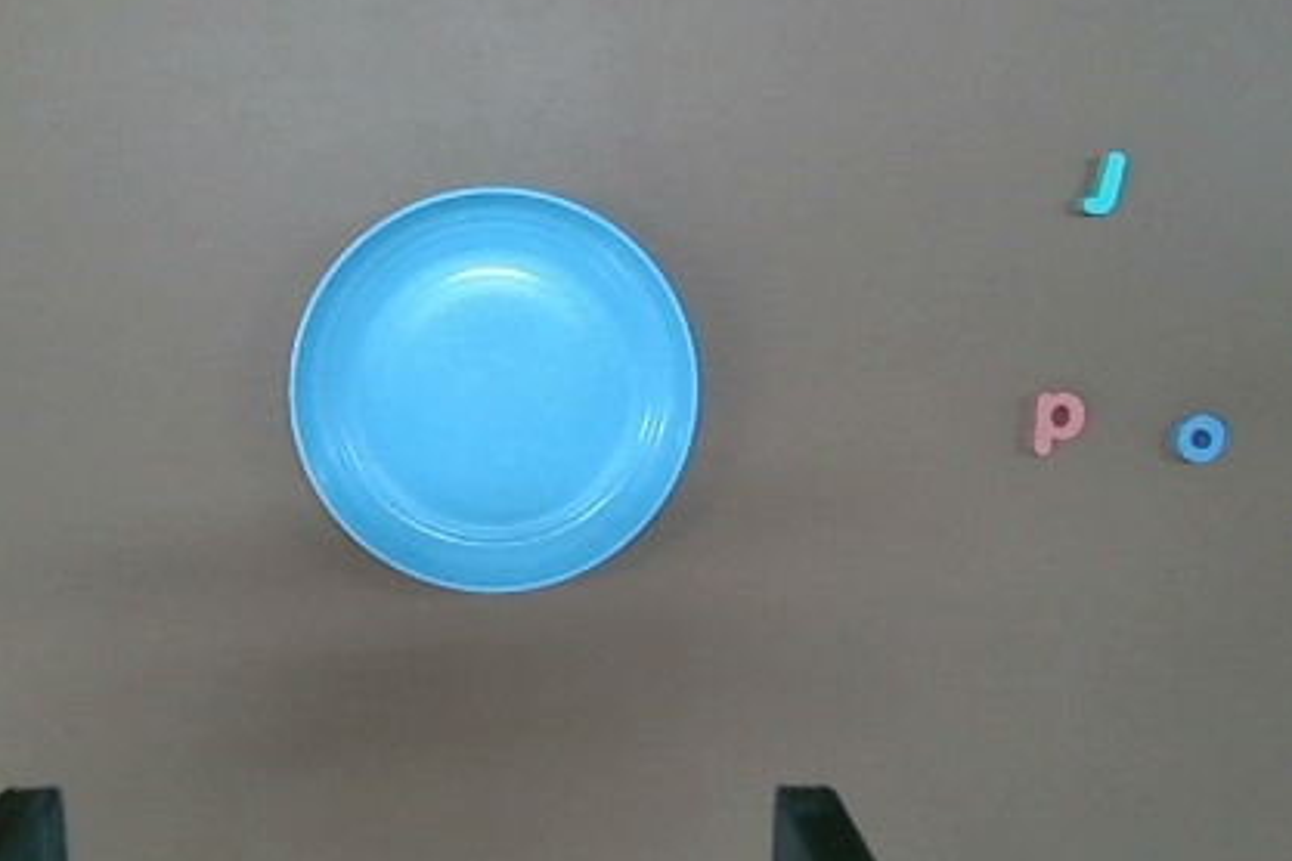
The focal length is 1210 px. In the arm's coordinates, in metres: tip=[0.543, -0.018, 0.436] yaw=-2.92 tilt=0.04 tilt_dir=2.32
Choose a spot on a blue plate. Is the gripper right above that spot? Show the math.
Blue plate: at (494, 363)
Spot straight below the gripper: (459, 375)
Error right in the picture ≈ 0.017 m
Error up in the picture ≈ 0.006 m
Picture right, in the arm's axes = (cos(yaw), sin(yaw)) = (cos(-2.92), sin(-2.92)) = (-0.976, -0.220)
Picture up, in the arm's axes = (-sin(yaw), cos(yaw)) = (0.220, -0.976)
Move = error right × picture right + error up × picture up = 0.017 × (-0.976, -0.220) + 0.006 × (0.220, -0.976) = (-0.015, -0.010) m
Goal = tip + move = (0.543, -0.018) + (-0.015, -0.010) = (0.528, -0.028) m
Length of the move = √((-0.015)² + (-0.010)²) = 0.018 m
Lined up (within 0.02 m)? 0.018 < 0.02, so yes
